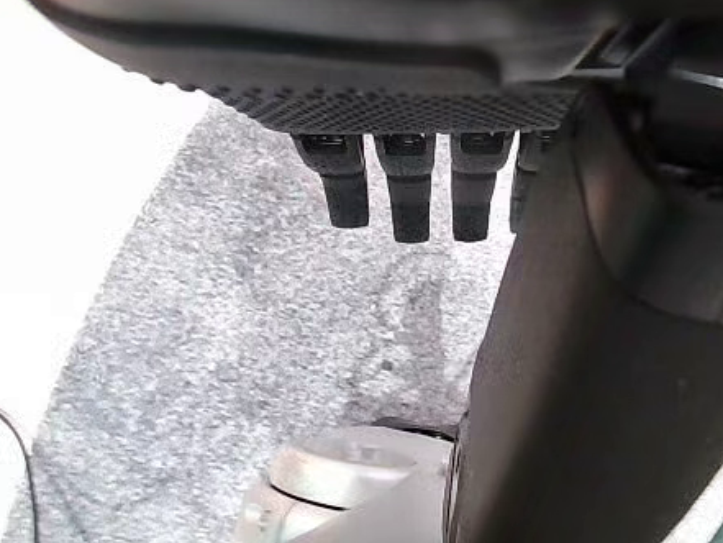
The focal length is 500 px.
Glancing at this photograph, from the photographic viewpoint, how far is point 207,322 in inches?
22.36

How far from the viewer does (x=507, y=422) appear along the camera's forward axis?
66 millimetres

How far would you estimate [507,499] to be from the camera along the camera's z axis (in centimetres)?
7.0

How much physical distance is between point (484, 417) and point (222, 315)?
52.2 centimetres

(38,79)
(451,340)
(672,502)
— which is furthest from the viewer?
(38,79)

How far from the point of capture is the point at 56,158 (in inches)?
25.51

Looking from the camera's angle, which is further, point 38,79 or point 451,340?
point 38,79

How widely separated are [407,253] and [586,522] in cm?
47.6

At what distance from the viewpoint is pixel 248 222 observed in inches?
23.17

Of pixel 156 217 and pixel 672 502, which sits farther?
pixel 156 217

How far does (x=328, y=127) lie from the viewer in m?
0.101

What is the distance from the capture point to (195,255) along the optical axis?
0.589 m

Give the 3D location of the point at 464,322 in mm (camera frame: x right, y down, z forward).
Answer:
(109, 54, 508)

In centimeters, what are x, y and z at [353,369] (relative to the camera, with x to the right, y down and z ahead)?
(-0.7, 10.5, 53.0)

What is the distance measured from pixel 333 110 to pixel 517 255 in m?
0.044

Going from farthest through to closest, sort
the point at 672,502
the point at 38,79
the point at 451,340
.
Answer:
the point at 38,79, the point at 451,340, the point at 672,502

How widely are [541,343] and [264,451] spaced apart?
51.3 centimetres

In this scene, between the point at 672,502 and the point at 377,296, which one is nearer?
the point at 672,502

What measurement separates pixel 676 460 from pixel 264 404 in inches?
20.22

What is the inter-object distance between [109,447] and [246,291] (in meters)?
0.203

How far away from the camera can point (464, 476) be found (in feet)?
0.274

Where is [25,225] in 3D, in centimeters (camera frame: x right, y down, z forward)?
(-37.3, -5.1, 62.9)

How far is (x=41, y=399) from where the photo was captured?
57.3cm
